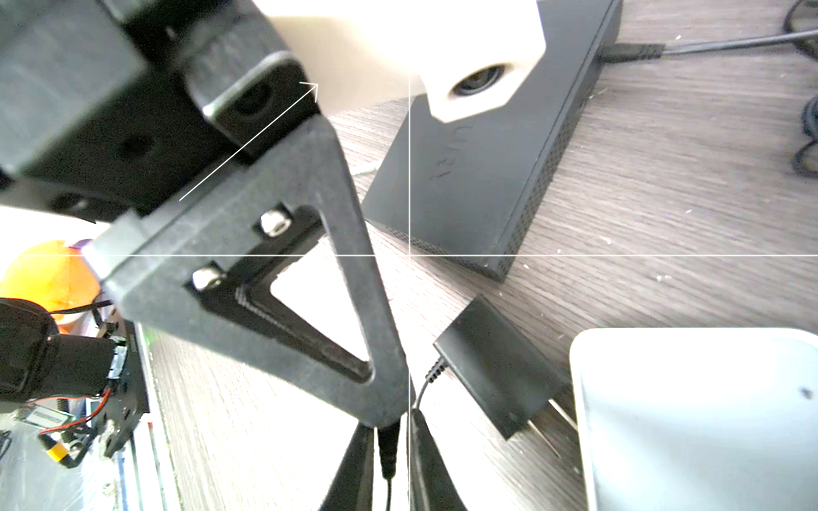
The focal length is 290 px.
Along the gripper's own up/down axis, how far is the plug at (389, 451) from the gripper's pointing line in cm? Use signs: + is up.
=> -0.5
